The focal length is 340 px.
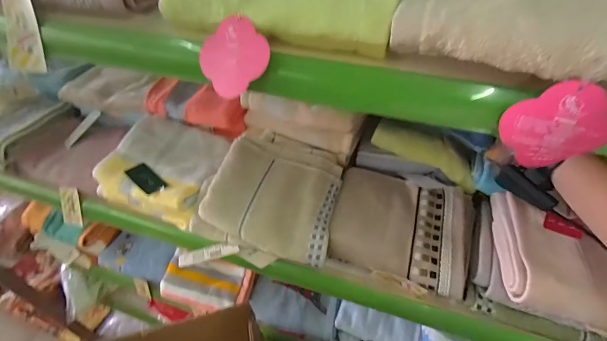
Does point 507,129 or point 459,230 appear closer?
point 507,129

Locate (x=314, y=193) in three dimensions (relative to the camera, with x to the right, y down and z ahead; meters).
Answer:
(0.016, 0.034, 0.486)

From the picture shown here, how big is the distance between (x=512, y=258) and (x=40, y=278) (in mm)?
1806

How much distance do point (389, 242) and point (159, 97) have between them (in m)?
0.472

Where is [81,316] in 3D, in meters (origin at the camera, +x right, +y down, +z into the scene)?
(-0.828, 0.545, 1.254)

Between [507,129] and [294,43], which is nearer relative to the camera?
[507,129]

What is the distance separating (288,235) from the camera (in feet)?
1.515

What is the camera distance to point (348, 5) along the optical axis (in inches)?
9.11

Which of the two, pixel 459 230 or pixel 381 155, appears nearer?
pixel 459 230

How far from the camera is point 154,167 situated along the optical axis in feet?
1.796

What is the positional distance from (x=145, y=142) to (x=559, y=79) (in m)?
0.573

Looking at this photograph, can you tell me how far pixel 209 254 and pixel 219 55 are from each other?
0.977ft

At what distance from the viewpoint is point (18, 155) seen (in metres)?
0.608

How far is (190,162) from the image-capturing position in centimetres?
55.4

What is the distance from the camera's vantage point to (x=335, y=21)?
0.231 m

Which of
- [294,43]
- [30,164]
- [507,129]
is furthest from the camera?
[30,164]

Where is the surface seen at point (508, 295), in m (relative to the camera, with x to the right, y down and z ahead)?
(0.232, 0.141, 0.381)

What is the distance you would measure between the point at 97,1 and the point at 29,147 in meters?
0.476

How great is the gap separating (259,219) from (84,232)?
1.818ft

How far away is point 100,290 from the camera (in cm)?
108.1

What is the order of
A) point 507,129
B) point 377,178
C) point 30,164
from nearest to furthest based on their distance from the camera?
point 507,129
point 377,178
point 30,164

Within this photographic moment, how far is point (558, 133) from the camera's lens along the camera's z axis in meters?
0.202

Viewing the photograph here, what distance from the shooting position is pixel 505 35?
0.623ft
